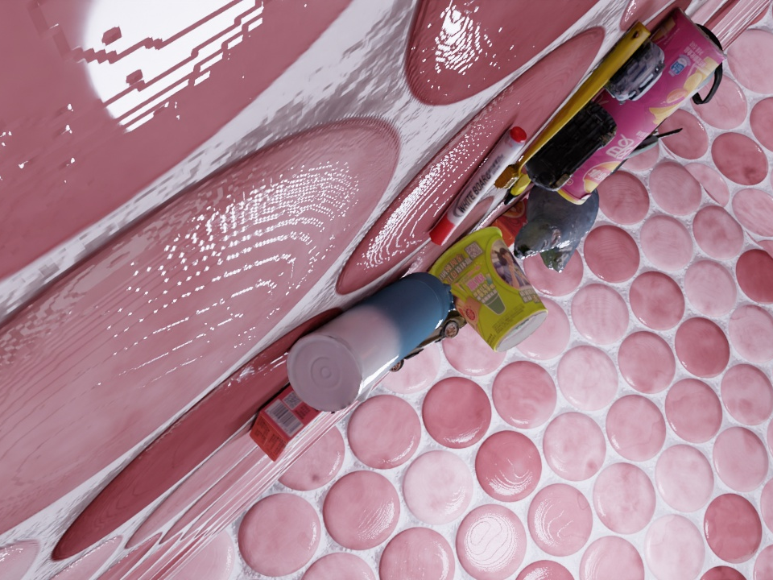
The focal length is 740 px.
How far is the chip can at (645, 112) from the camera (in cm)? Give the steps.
Opposite edges: (560, 193), (713, 40)
Physical size across the line of sight ~ 22.5 cm
Size in the image = sqrt((713 - 560)**2 + (193 - 40)**2) = 216 px
Distance = focal length * physical size / size in the image = 740 * 22.5 / 216 = 77.1 cm
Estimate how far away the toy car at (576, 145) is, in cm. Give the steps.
Opposite edges: (535, 183), (609, 113)
Physical size across the line of sight ~ 10.1 cm
Size in the image = sqrt((609 - 535)**2 + (183 - 113)**2) = 102 px
Distance = focal length * physical size / size in the image = 740 * 10.1 / 102 = 73.3 cm
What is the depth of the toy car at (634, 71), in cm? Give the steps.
Opposite edges: (661, 49), (615, 99)
Physical size across the line of sight ~ 6.1 cm
Size in the image = sqrt((661 - 615)**2 + (99 - 49)**2) = 68 px
Distance = focal length * physical size / size in the image = 740 * 6.1 / 68 = 66.4 cm
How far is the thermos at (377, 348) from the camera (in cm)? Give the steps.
Opposite edges: (294, 392), (451, 293)
Physical size across the line of sight ~ 16.5 cm
Size in the image = sqrt((451 - 294)**2 + (392 - 293)**2) = 186 px
Distance = focal length * physical size / size in the image = 740 * 16.5 / 186 = 65.6 cm
